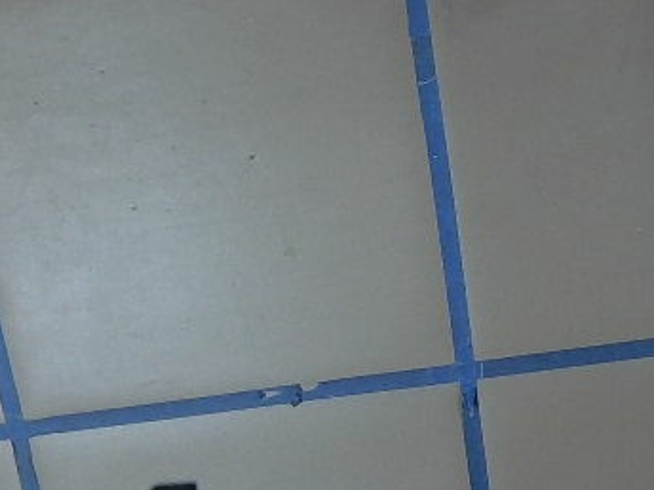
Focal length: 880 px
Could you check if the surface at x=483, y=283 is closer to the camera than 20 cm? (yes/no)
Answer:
no
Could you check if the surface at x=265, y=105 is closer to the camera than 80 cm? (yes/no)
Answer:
yes
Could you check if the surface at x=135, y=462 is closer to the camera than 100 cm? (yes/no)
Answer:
yes
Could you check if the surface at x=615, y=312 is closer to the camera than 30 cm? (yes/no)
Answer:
no
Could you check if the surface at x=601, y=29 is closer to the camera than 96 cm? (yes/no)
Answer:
yes
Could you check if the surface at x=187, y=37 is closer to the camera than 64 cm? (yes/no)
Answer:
yes
